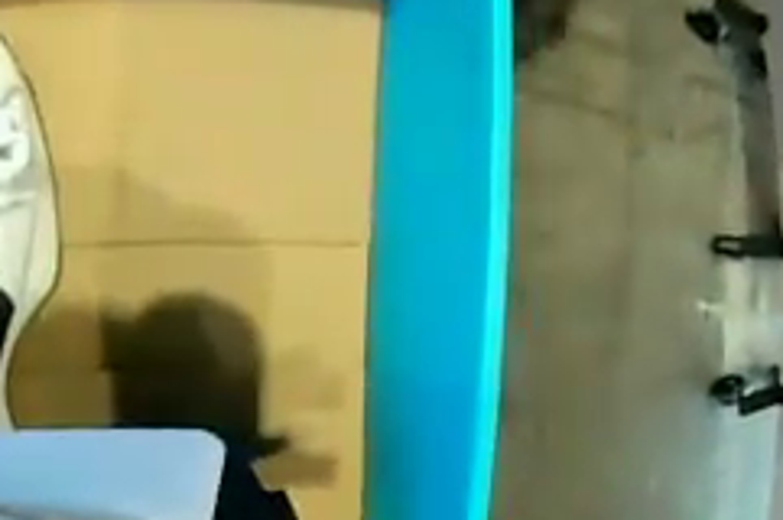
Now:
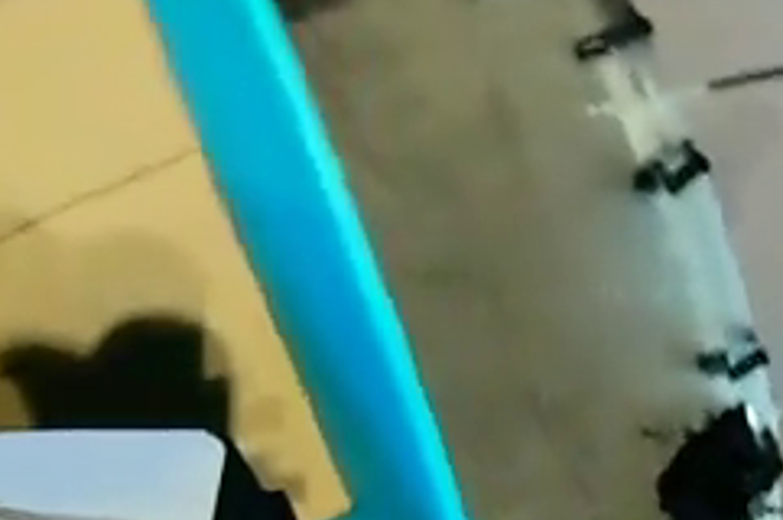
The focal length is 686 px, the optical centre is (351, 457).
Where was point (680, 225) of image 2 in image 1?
[735, 443]
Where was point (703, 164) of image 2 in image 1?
[781, 396]
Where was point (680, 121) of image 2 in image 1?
[776, 347]
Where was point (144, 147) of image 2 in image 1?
[324, 212]
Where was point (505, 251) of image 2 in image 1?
[567, 404]
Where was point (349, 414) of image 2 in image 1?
out of view
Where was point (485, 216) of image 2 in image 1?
[564, 364]
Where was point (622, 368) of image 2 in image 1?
out of view
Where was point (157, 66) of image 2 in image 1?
[362, 149]
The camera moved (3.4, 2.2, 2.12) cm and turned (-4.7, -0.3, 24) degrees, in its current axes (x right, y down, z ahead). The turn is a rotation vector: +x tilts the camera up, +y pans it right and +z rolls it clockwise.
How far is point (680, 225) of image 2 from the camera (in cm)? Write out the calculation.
In image 1: (735, 443)
Lens distortion: too large to triangulate
Depth ≈ 139.0 cm
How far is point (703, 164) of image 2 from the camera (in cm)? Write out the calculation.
In image 1: (781, 396)
Lens distortion: too large to triangulate
Depth ≈ 124.0 cm
